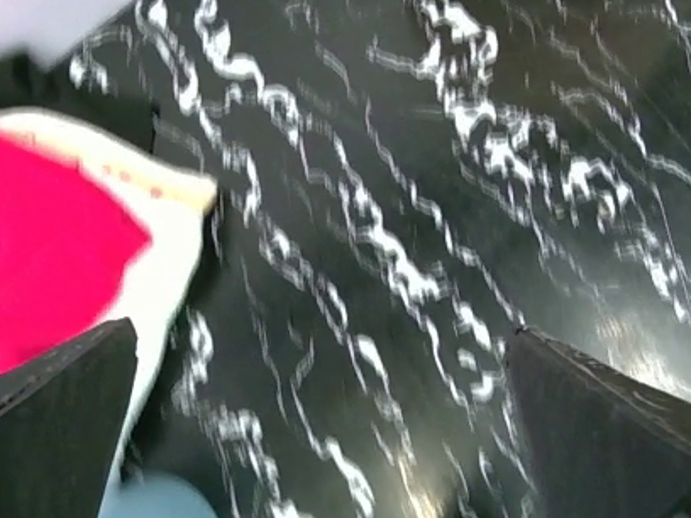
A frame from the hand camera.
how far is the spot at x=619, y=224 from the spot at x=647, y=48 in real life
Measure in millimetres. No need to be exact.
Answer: 119
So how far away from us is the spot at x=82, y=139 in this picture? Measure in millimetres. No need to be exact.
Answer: 484
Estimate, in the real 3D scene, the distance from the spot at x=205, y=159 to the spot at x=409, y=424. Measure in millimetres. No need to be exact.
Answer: 242
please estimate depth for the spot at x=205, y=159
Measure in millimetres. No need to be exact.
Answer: 494
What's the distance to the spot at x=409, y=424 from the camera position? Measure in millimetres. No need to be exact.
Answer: 442
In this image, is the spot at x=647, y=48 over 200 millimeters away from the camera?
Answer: Yes.
